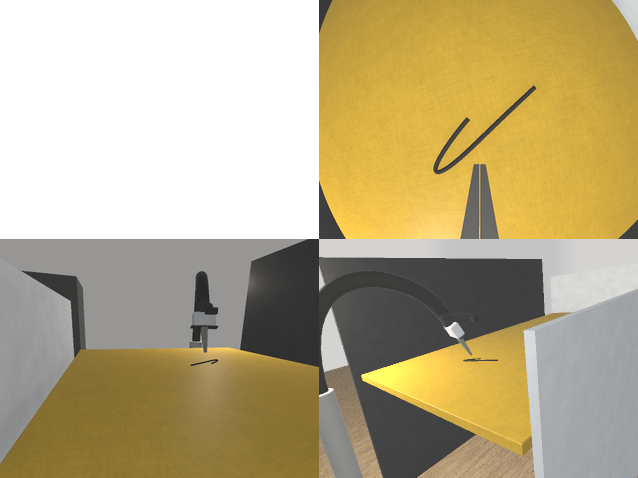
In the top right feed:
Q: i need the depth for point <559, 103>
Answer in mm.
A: ~177 millimetres
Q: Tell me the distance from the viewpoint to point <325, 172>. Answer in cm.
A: ~17.7 centimetres
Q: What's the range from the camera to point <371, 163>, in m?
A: ~0.177 metres
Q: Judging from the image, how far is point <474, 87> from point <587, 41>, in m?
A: ~0.223 metres
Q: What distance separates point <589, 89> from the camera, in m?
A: ~0.177 metres
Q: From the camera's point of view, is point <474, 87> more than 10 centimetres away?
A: yep
